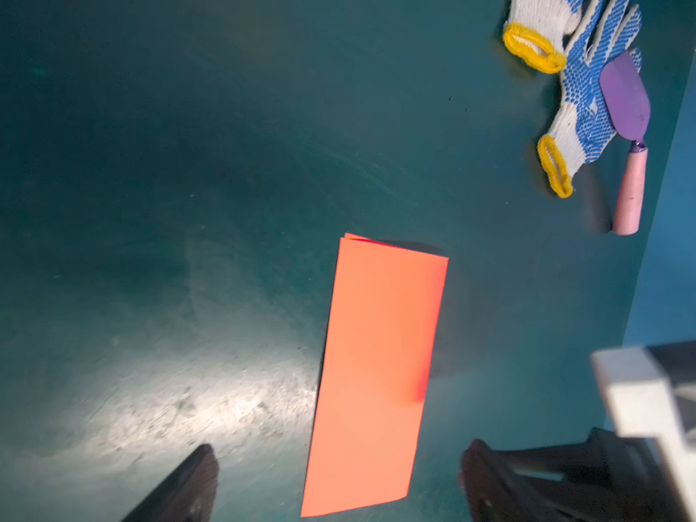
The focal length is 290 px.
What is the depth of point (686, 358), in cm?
12.6
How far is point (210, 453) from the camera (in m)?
0.09
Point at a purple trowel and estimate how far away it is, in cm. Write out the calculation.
Pixel: (624, 91)
Opposite edges: (621, 54), (637, 229)
Size in the image = √((637 - 621)² + (229 - 54)²) = 176 px
Physical size ≈ 20.0 cm
Depth = focal length × physical size / size in the image = 290 × 20.0 / 176 = 33.0 cm
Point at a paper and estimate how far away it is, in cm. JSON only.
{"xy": [389, 279], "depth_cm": 22.3}
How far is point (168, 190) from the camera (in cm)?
14.4
